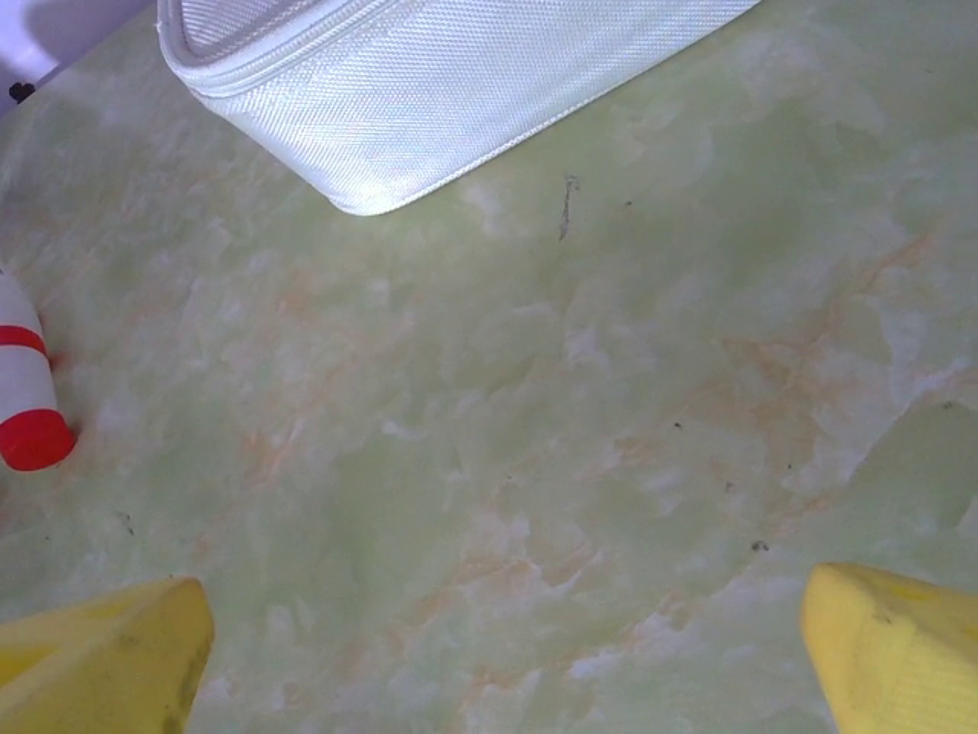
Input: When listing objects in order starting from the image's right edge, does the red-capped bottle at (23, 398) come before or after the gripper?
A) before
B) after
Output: B
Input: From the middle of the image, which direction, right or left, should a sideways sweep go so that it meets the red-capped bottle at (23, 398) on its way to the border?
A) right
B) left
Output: B
